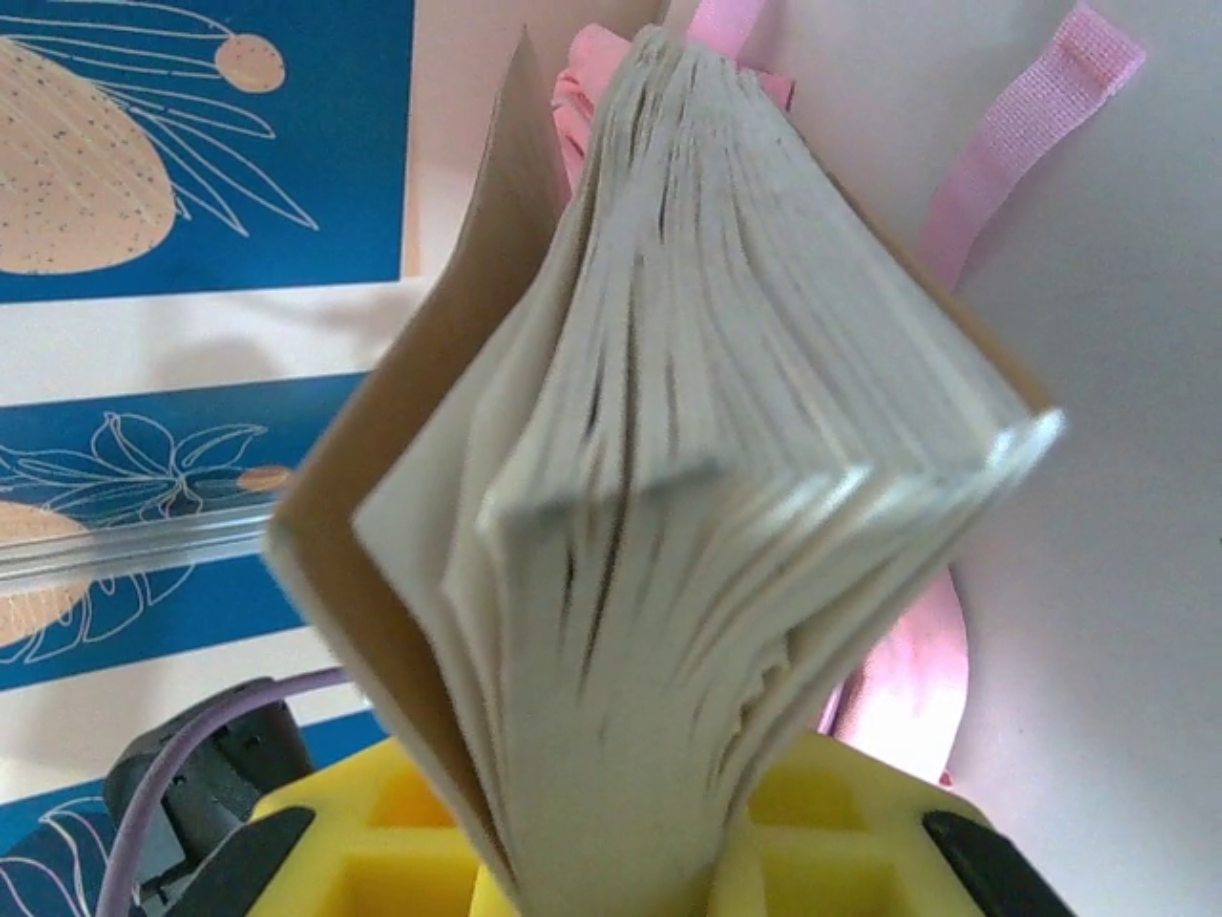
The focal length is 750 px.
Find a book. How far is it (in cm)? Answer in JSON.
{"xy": [680, 430], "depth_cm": 5.3}
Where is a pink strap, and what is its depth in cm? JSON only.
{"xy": [1093, 58], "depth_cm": 20.1}
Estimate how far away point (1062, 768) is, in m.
0.245
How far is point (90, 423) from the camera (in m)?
0.642
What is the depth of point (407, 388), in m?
0.063
